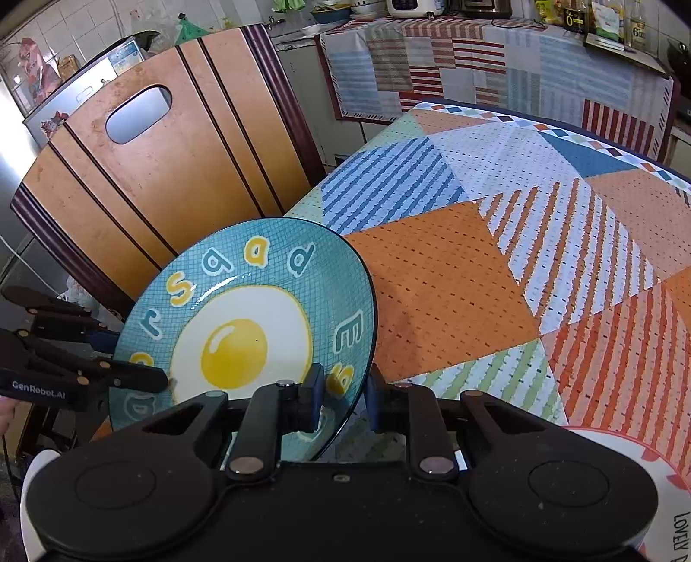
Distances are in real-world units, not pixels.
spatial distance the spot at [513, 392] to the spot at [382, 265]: 120 millimetres
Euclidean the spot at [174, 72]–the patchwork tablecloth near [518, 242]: 435 millimetres
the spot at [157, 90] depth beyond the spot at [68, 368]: 167 millimetres
